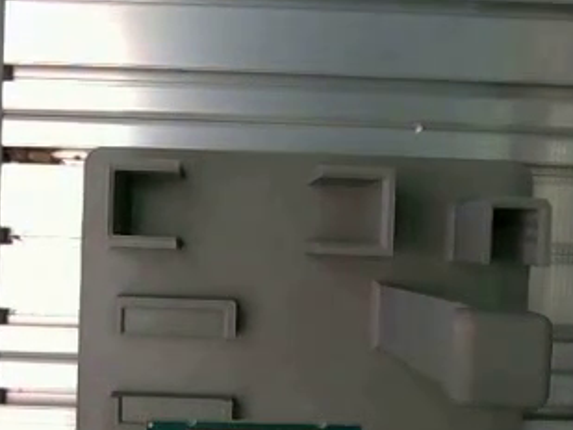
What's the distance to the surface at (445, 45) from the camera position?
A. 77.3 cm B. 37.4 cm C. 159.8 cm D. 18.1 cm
B
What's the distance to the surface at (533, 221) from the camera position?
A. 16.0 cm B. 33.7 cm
B
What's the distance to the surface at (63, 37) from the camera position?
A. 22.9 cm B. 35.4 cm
B
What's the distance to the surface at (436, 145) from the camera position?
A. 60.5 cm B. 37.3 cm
B
